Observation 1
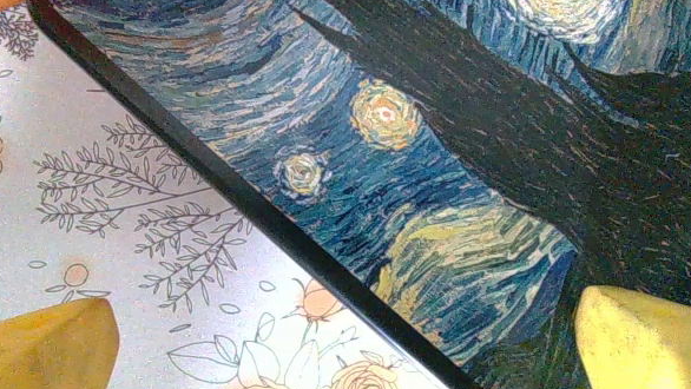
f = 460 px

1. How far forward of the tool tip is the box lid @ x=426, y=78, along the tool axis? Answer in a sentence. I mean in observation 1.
Along where the gripper points, the separation between its tips and the box lid @ x=426, y=78 is 2.7 centimeters.
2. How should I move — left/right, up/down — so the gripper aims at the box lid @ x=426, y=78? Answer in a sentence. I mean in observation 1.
To center the box lid @ x=426, y=78 on the tool axis, the gripper moves 1.8 centimeters to the right and 4.2 centimeters up.
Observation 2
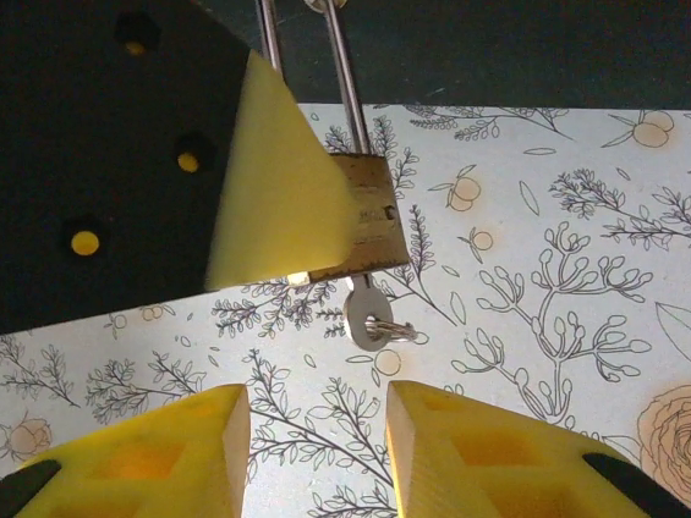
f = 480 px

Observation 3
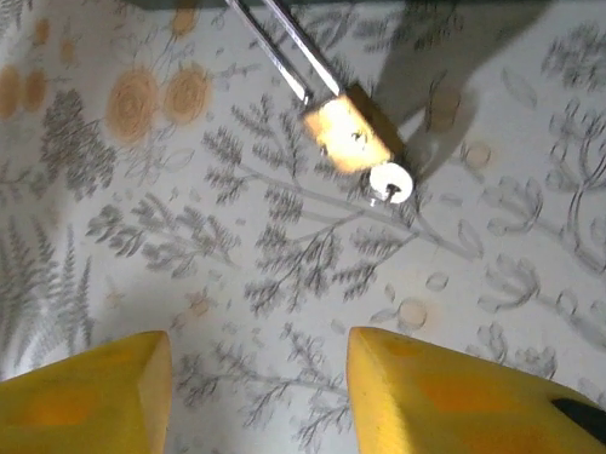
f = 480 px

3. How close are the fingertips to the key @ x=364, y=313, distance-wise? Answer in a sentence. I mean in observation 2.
The Euclidean distance from the gripper fingertips to the key @ x=364, y=313 is 2.1 centimeters.
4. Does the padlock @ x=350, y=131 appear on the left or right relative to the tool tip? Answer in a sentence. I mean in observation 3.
With the gripper as reference, the padlock @ x=350, y=131 sits to the right.
